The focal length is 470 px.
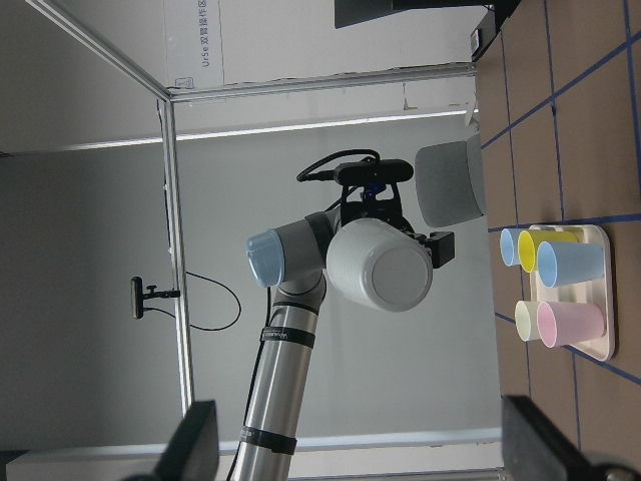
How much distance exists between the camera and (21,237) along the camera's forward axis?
2802 mm

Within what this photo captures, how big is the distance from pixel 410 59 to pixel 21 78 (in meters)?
2.316

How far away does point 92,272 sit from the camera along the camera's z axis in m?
2.763

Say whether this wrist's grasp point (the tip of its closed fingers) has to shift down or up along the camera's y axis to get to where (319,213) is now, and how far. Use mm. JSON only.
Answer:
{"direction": "up", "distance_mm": 96}

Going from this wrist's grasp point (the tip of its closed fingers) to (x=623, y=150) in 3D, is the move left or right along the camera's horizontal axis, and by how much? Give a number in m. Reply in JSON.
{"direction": "right", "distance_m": 0.422}

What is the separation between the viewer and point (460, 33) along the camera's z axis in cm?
257.0

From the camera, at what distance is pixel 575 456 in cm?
11.0

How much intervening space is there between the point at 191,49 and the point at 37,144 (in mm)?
1099

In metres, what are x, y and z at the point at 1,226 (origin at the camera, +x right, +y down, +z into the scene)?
(-1.949, -0.082, 2.814)

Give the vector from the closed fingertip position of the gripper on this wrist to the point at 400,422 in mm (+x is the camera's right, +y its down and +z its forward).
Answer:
(425, 966, 2464)

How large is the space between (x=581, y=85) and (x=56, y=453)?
3.241 m

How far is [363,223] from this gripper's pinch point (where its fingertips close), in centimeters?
36.3

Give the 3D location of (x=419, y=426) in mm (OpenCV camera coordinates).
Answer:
(542, 1044, 2616)

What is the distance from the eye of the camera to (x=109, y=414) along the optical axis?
2758mm

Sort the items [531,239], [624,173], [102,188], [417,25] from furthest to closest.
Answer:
[102,188] → [417,25] → [531,239] → [624,173]

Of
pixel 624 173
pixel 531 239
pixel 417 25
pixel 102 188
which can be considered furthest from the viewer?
pixel 102 188

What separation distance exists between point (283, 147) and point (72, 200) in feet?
4.281

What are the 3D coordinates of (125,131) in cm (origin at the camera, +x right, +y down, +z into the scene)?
(-116.1, -64.2, 274.6)

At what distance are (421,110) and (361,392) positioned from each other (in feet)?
5.307

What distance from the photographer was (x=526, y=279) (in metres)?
1.076

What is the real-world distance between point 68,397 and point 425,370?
211.2 cm

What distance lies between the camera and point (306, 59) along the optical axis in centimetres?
264.1

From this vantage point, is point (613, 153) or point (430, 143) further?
point (430, 143)

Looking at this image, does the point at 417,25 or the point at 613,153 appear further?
the point at 417,25

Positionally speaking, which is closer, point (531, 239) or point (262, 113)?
point (531, 239)

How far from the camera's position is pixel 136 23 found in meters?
2.709

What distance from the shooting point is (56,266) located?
278.3 centimetres
